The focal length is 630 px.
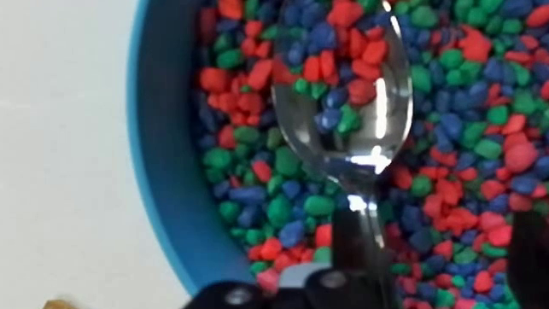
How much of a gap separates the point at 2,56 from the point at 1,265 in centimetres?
7.1

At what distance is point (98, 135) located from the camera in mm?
220

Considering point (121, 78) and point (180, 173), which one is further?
point (121, 78)

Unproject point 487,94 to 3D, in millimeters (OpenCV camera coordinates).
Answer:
(63, -18, 182)

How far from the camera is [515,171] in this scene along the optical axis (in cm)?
18.5

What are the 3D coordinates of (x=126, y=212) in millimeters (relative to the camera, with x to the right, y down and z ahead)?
(-51, 21, 221)

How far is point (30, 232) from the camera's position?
0.220 m

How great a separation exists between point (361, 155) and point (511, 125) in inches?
1.87

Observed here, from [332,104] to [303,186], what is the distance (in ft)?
0.085

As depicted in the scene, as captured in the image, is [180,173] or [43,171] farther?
[43,171]

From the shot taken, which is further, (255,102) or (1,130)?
(1,130)

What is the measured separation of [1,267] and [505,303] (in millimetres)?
167

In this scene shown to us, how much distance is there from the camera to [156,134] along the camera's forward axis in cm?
16.1

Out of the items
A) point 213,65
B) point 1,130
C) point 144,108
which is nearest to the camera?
point 144,108

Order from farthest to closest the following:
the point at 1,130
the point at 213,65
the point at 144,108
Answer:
the point at 1,130 → the point at 213,65 → the point at 144,108

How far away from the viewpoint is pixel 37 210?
0.721 feet

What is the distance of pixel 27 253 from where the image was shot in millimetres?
220

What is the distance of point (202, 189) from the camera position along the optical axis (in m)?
0.178

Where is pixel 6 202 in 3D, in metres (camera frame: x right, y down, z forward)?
(-0.090, 0.017, 0.219)

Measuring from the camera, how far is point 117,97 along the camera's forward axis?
0.720ft

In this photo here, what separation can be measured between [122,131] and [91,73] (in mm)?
21

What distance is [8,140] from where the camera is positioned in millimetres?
219

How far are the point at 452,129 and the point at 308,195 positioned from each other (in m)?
0.048
